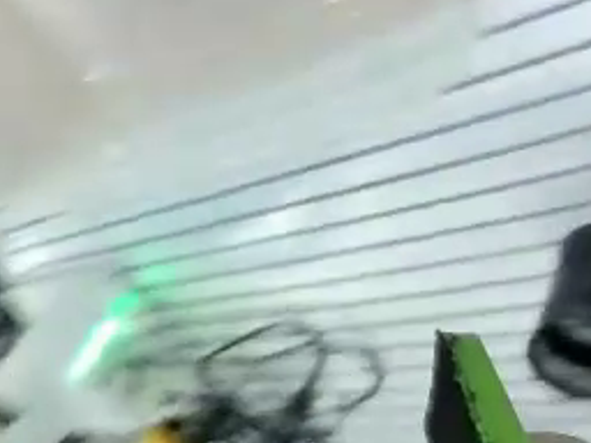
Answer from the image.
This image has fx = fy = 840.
Input: Check whether the distance from the camera to the point at (31, 236) exceeds 200 centimetres.
Output: No
Input: Check whether the distance from the camera to the point at (571, 158) exceeds 45 centimetres.
Output: Yes
Input: Check whether the distance from the camera to the point at (75, 338) exceeds 60 centimetres.
Output: Yes
Input: Check whether the distance from the camera to the point at (15, 104) exceeds 29 centimetres.
Output: Yes
